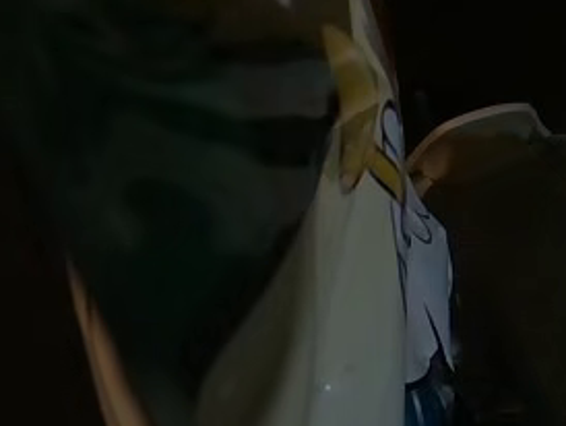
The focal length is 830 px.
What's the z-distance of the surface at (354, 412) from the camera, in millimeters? About 74 millimeters.
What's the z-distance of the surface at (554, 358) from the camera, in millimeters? About 132 millimeters.
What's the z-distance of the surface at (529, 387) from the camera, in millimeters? About 124 millimeters.
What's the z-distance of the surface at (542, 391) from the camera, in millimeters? About 124 millimeters.
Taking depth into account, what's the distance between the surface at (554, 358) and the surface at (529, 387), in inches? About 0.4 inches.
